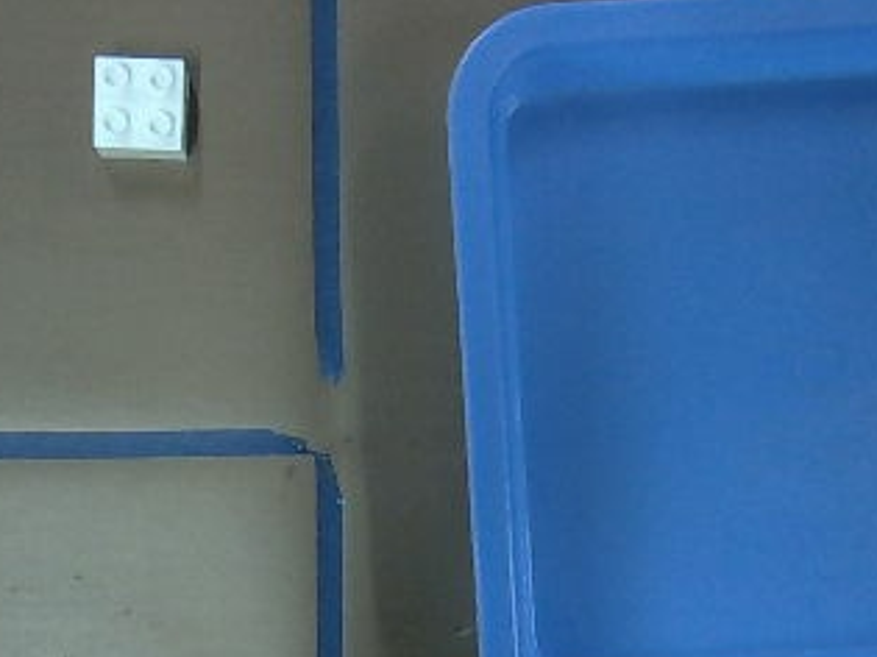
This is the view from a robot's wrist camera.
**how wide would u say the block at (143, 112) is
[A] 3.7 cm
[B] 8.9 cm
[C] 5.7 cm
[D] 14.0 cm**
A

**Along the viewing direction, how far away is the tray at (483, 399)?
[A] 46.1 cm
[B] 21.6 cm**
A

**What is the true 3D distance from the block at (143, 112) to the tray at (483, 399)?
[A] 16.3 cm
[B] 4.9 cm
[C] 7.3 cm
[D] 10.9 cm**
A

